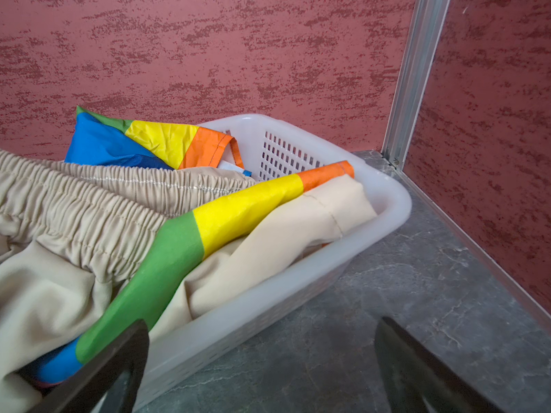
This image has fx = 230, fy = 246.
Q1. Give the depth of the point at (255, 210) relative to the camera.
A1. roughly 13.7 centimetres

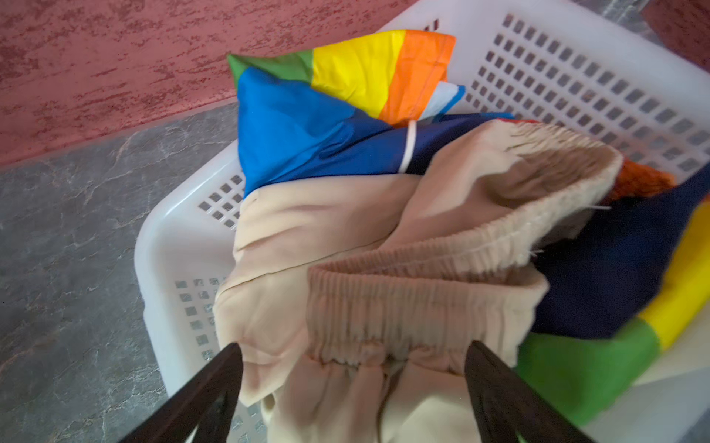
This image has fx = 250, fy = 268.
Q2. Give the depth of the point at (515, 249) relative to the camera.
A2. roughly 11.9 centimetres

